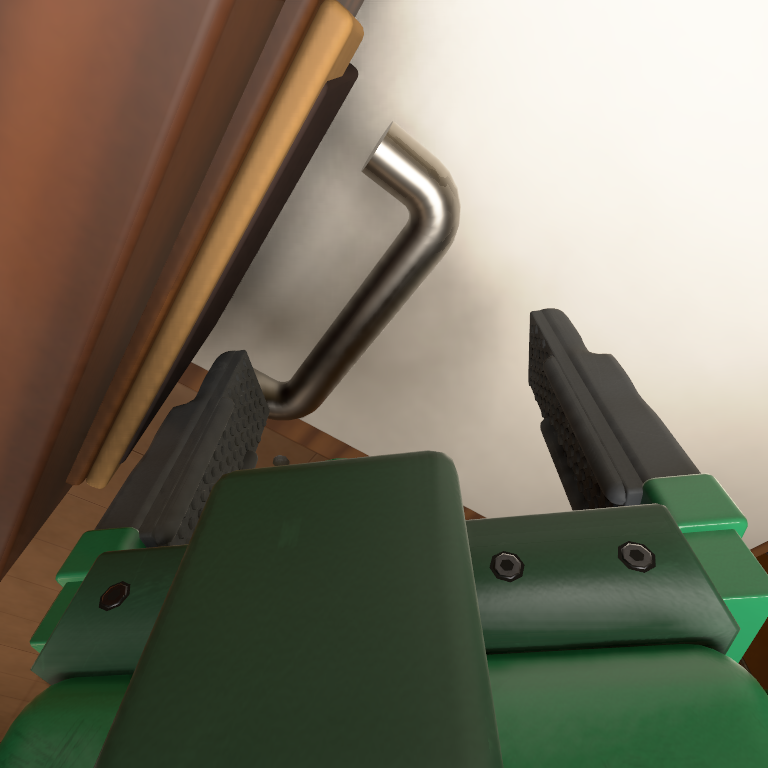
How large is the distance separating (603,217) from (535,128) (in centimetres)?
4.9

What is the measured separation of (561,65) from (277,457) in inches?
7.07

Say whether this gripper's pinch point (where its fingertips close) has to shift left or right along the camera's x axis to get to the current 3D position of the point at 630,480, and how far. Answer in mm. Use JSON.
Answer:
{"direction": "right", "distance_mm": 45}

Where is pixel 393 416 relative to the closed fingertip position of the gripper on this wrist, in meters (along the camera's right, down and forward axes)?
(0.004, 0.025, 0.102)

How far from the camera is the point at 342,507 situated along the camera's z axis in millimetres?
51

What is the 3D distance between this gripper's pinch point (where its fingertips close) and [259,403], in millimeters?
48

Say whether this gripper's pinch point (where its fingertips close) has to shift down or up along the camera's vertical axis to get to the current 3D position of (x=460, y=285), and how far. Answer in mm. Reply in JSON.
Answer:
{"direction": "up", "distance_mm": 40}

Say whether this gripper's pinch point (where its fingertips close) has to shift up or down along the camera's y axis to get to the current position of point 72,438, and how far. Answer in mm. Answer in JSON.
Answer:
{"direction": "down", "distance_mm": 19}

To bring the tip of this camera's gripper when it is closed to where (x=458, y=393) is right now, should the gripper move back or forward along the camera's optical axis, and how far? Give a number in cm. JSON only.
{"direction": "forward", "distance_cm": 9.2}

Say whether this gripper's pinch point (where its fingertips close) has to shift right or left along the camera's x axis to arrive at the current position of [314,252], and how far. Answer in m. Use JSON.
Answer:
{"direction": "left", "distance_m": 0.033}

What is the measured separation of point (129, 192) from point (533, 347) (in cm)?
11.9

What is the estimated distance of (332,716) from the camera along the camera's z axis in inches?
1.35

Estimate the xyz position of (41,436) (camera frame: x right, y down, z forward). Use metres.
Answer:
(-0.067, 0.010, 0.089)

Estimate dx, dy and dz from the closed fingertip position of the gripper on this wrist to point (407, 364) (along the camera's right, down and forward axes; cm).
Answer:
(1.1, -0.4, 8.1)

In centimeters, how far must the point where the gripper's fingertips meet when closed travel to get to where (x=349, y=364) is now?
1.6

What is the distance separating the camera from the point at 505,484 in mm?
292

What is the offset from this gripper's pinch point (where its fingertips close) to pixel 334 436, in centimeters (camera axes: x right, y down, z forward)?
(-3.1, 3.8, 11.2)

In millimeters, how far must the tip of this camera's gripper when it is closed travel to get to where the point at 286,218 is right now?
88

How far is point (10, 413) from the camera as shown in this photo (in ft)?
0.280

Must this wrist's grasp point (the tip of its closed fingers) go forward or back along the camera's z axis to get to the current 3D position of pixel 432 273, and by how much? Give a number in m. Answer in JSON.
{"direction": "forward", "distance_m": 0.052}
